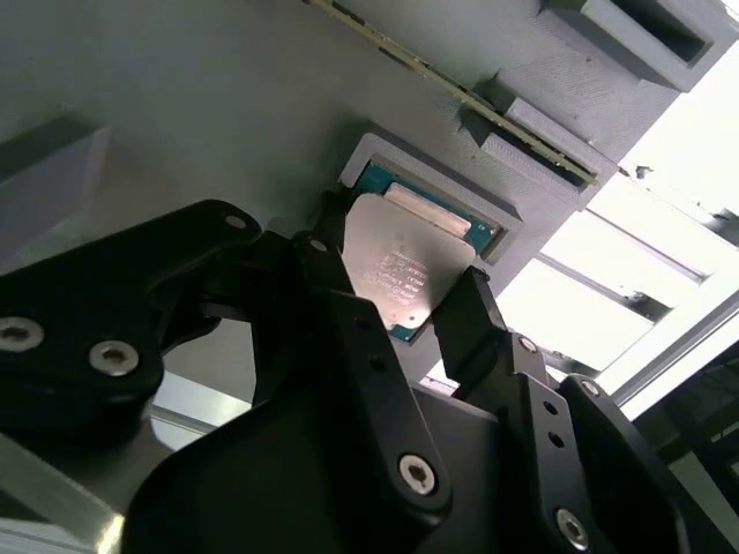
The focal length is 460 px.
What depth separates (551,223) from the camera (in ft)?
0.502

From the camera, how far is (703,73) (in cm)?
10.6

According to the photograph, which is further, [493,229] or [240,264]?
[493,229]

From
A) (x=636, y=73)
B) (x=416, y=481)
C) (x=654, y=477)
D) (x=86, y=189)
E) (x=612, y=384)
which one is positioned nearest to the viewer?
(x=416, y=481)

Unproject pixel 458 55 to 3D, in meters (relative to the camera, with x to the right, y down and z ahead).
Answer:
(0.025, -0.061, 0.126)

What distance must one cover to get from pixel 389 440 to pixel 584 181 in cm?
9.2

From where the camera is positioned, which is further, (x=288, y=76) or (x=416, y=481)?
(x=288, y=76)

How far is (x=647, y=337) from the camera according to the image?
18.9cm

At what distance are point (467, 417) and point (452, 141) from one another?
8.6 cm

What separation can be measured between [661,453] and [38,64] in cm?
191.1

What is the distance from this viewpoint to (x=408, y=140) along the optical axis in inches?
5.50

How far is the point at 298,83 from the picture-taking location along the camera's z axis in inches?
5.18

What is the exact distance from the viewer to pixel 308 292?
3.64 inches

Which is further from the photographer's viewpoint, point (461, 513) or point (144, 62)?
point (144, 62)

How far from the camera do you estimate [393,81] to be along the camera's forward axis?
0.428 ft

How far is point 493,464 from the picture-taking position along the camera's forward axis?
0.263ft

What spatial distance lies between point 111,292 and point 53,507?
0.030 meters

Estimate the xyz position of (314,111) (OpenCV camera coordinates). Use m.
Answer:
(-0.016, -0.049, 0.136)

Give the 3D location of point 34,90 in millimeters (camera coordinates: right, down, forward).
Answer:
(-99, -54, 133)

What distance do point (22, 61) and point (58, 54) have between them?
0.037ft

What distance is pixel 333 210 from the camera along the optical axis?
134mm

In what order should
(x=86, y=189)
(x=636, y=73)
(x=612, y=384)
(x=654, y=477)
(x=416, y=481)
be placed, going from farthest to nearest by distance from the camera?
(x=612, y=384)
(x=86, y=189)
(x=636, y=73)
(x=654, y=477)
(x=416, y=481)

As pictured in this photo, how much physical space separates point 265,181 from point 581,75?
0.099 m
